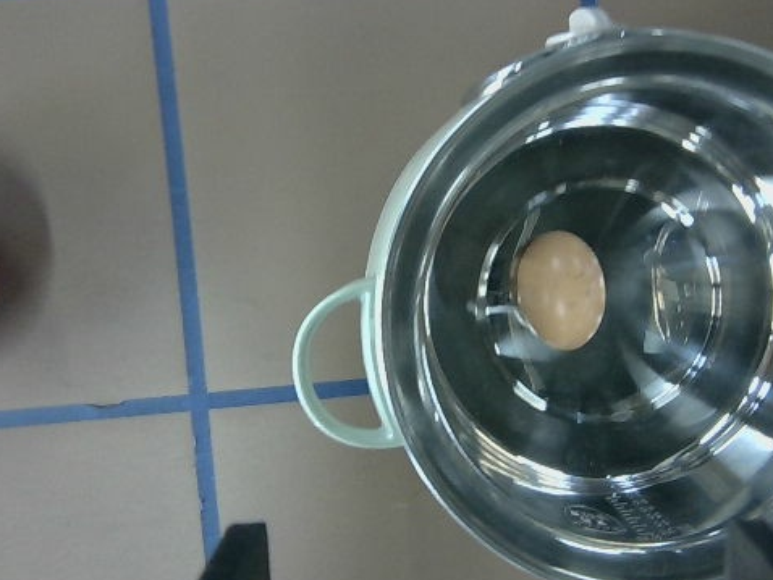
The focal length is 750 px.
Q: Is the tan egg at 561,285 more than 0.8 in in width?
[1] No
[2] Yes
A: 2
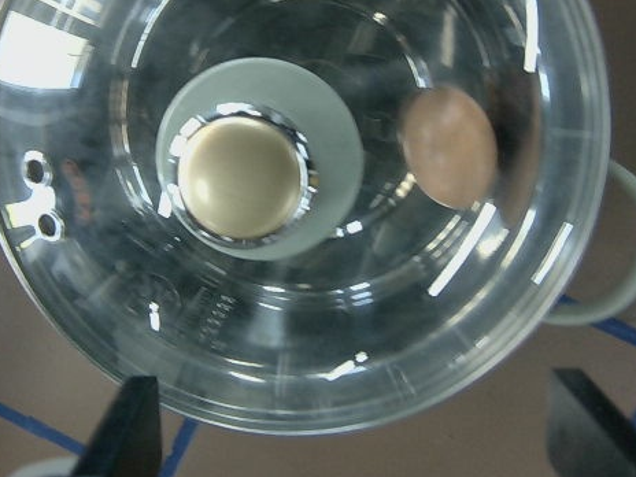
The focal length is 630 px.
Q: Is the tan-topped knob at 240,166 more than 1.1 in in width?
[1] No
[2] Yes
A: 2
